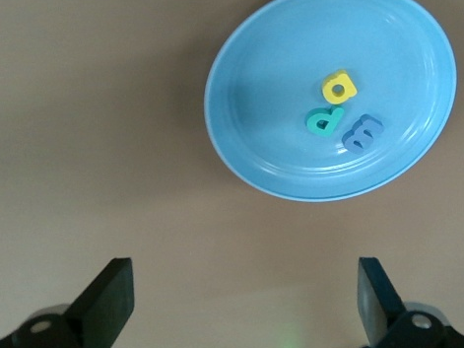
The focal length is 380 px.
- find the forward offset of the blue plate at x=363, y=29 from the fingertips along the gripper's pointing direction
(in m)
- 0.129 m
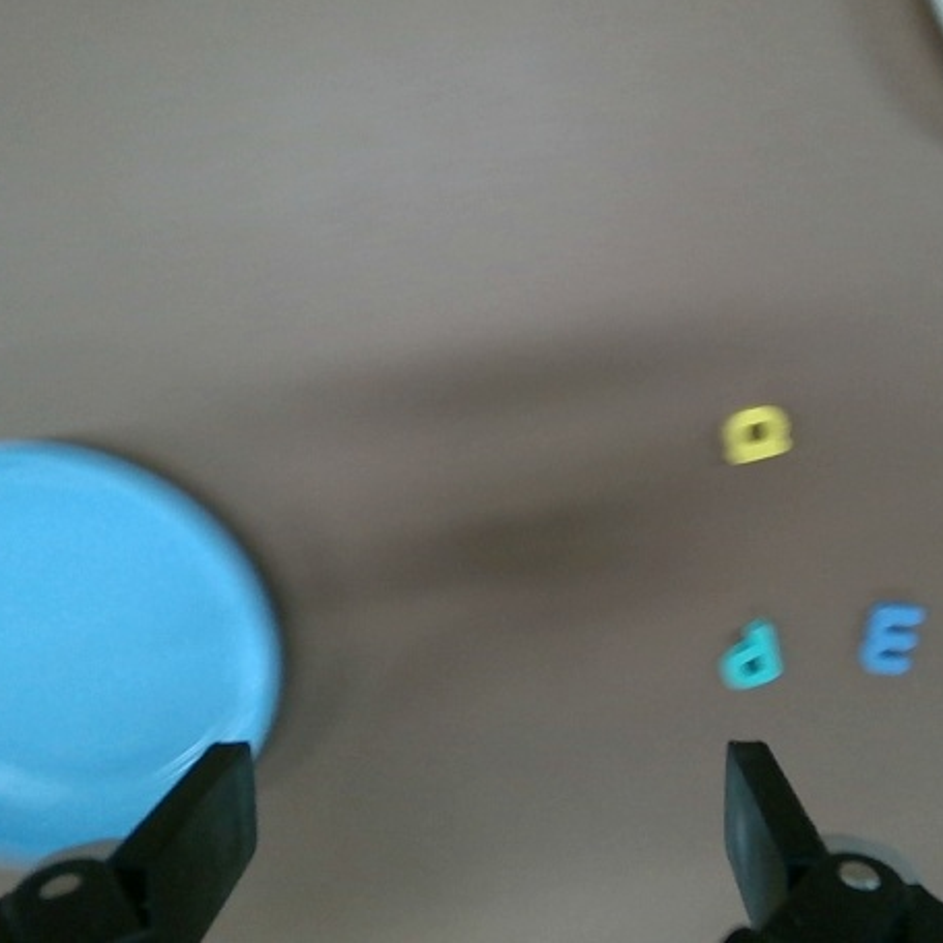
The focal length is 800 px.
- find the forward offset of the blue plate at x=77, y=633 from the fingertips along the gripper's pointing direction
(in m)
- 0.193 m
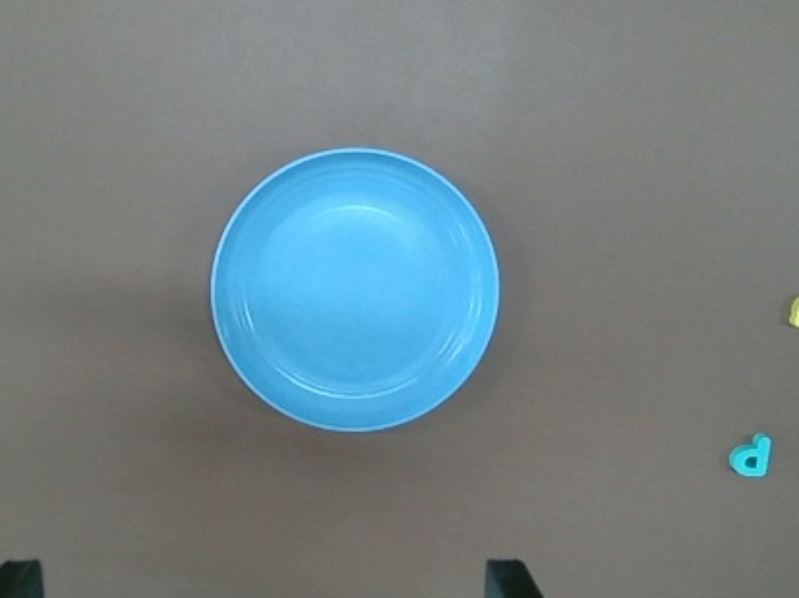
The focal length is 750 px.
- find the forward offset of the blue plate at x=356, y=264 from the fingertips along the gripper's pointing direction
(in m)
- 0.369 m
